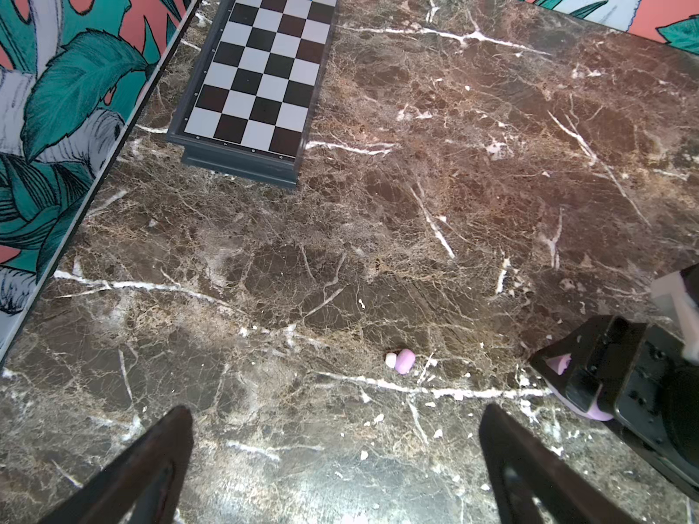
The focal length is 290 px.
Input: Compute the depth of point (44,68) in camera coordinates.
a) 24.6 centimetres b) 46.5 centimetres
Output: a
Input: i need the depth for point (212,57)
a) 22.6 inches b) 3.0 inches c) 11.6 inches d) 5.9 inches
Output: c
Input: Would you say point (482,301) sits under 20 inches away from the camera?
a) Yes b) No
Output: a
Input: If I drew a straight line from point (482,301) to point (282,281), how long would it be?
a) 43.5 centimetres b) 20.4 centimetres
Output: b
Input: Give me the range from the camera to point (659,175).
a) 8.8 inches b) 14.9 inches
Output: b
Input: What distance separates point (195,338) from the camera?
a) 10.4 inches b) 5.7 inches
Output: a
